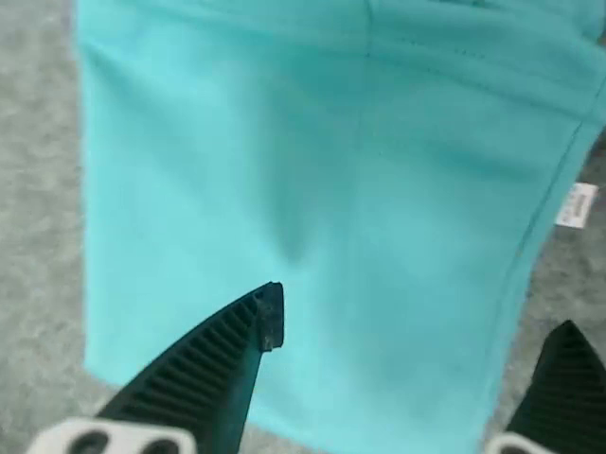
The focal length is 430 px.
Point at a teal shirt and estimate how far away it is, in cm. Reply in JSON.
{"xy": [331, 170], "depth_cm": 14.1}
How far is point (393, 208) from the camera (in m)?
0.141
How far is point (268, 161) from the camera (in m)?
0.141
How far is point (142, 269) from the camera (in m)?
0.161
